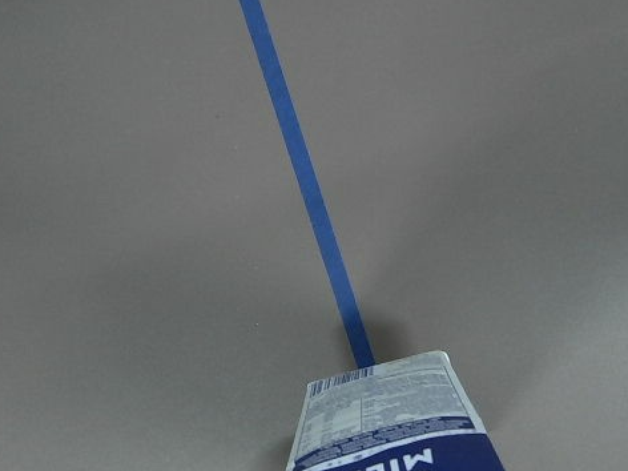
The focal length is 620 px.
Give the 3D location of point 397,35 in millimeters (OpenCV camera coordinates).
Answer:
(42, -102, 317)

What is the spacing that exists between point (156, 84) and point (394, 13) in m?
0.128

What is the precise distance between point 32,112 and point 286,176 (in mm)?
140

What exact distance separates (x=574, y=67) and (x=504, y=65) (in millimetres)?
35

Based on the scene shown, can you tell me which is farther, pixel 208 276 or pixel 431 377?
pixel 208 276

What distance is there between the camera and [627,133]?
1.017ft

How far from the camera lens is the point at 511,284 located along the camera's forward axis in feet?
1.055

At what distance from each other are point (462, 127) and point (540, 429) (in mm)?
168

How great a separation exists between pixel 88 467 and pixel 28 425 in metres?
0.042

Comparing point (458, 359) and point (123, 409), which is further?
point (123, 409)

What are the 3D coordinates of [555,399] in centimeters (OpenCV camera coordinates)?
(13.0, 8.9, 32.4)

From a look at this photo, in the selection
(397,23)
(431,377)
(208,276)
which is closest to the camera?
(431,377)

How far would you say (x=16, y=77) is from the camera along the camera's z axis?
0.339 metres

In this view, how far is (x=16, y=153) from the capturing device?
343mm

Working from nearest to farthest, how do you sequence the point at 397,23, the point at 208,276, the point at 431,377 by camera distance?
the point at 431,377 → the point at 397,23 → the point at 208,276

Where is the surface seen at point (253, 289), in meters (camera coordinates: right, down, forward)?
(-0.033, 0.029, 0.336)

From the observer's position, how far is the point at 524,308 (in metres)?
0.322

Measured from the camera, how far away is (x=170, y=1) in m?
0.328

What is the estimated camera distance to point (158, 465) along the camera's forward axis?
35.0 centimetres

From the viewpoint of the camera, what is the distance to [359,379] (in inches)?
11.68

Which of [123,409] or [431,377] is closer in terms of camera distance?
[431,377]

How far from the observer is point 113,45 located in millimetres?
333
